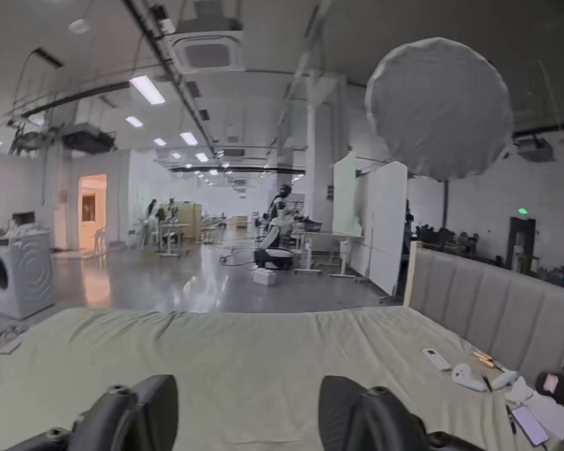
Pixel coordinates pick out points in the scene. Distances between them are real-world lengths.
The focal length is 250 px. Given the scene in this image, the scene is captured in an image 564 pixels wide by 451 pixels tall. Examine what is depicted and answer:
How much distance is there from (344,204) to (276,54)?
3.963 metres

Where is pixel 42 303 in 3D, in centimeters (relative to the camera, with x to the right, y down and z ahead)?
(-250.5, 70.4, 167.5)

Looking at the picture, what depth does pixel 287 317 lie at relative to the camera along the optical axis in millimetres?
1113

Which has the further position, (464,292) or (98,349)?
(464,292)

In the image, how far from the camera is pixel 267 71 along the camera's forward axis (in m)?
5.944

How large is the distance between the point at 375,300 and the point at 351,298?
0.310 meters

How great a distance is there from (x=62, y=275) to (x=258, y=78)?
669.7cm

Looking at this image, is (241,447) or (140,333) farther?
(140,333)

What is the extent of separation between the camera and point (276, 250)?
14.246ft

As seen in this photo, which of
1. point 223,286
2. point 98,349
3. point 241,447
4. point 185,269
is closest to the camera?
point 241,447

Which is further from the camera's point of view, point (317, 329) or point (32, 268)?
point (32, 268)

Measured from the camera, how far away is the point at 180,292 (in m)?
2.946

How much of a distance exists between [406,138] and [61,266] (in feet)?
19.817

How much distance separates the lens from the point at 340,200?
15.385 ft

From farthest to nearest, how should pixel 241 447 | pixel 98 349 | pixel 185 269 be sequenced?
pixel 185 269 → pixel 98 349 → pixel 241 447

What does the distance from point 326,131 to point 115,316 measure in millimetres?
6477

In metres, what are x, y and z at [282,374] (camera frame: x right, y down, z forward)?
(0.011, 0.446, 0.658)

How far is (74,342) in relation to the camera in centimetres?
64.4

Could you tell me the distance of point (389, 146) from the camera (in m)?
1.396

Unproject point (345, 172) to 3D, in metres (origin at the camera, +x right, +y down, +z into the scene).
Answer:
(1.171, -1.006, 4.492)

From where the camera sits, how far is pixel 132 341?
0.739 m

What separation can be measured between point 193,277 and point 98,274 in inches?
71.02

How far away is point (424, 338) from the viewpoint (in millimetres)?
895
